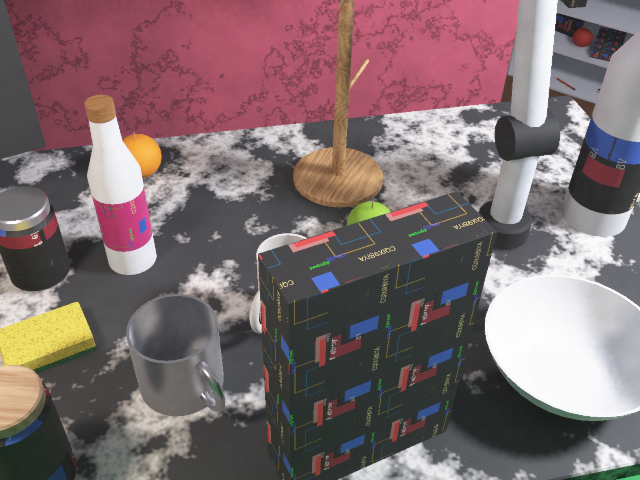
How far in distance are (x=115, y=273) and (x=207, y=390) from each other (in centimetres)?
23.8

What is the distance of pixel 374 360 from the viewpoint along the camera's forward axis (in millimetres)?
588

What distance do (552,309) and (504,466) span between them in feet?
0.685

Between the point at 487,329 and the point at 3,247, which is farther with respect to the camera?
the point at 3,247

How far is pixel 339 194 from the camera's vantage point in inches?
39.29

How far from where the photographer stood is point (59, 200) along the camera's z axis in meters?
0.996

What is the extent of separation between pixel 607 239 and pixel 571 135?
24.5 cm

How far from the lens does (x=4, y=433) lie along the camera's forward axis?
1.914 feet

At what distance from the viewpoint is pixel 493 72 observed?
4.822 feet

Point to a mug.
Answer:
[176,339]

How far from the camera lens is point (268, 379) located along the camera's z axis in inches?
24.25

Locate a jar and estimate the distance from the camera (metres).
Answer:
(31,240), 0.812 metres

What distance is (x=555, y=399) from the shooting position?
766mm

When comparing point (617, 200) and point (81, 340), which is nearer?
point (81, 340)

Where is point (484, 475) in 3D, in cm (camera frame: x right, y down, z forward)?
(16.2, 23.2, 70.4)

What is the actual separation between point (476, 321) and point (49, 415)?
0.483 metres

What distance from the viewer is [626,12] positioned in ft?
8.293

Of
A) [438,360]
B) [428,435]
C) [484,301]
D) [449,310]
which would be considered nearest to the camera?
[449,310]

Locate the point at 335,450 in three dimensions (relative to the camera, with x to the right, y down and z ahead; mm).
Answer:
(14, 193, 656)
